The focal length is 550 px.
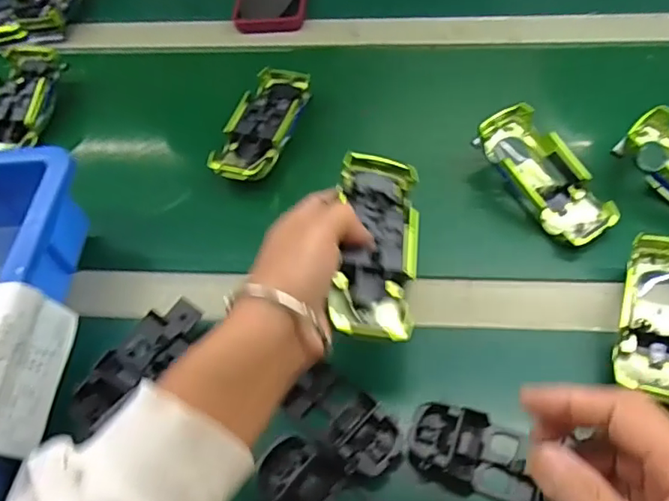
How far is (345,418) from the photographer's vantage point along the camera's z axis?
0.366 m

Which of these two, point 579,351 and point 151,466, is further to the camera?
point 579,351

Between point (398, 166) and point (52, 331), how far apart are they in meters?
0.267

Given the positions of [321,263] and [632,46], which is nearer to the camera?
[321,263]

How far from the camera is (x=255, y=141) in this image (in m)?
0.508

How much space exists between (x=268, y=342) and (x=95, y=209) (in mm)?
294

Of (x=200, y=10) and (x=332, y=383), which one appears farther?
(x=200, y=10)

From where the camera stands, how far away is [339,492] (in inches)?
13.53

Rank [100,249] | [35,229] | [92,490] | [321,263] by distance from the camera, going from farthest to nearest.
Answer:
1. [100,249]
2. [35,229]
3. [321,263]
4. [92,490]

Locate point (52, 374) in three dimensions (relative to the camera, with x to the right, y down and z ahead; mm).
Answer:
(-190, 84, 388)

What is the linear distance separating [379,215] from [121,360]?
0.206m

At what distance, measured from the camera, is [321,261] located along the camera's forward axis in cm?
31.3

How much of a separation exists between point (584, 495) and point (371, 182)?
24.0cm

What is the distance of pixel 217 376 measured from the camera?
0.270m

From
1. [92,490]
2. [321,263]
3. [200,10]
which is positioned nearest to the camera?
[92,490]

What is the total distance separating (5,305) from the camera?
363mm

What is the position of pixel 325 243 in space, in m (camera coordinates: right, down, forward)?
(-0.005, -0.004, 0.315)

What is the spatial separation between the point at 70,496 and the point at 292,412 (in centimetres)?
15.9

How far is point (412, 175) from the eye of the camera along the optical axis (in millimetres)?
393

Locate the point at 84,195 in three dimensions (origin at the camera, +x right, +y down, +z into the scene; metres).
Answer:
(-0.216, -0.048, 0.495)

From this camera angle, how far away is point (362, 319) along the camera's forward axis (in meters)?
0.350

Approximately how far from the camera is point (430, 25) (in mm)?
610

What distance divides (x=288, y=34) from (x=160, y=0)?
11.70 inches
